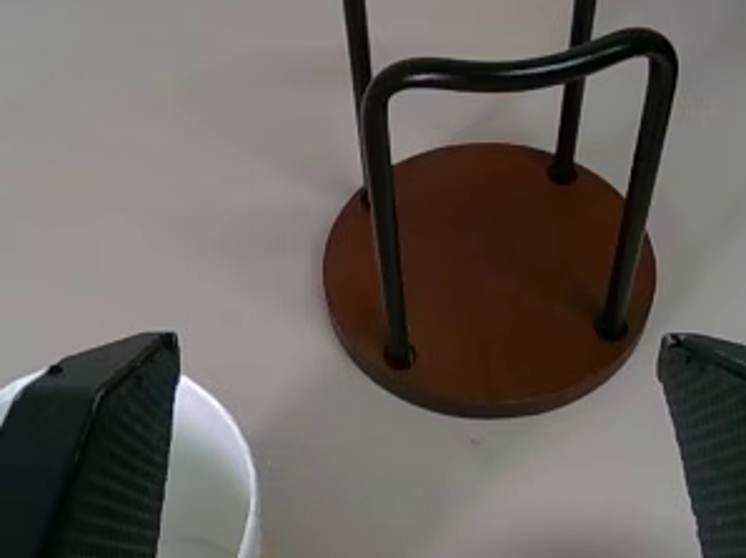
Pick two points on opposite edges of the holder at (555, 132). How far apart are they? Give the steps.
Real size ≈ 7.2 cm
Edge pixels: (359, 122), (663, 139)
Apparent size = √((663 − 359)² + (139 − 122)²) = 304 px
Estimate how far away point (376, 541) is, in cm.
27.8
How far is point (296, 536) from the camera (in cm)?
28.2
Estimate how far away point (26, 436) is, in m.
0.07
